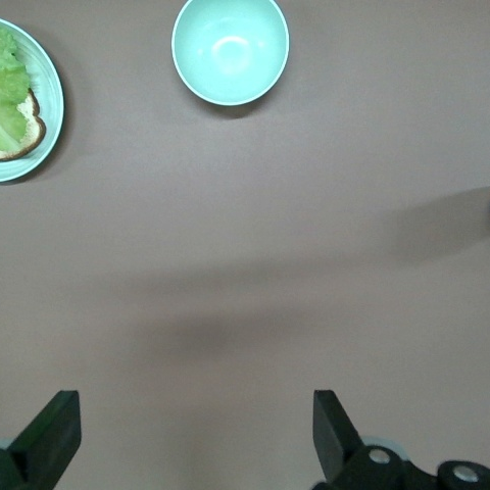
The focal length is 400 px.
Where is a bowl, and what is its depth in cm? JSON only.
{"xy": [230, 43], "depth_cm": 48.8}
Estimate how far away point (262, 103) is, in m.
0.51
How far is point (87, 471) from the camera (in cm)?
60.0
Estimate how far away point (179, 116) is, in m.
0.52
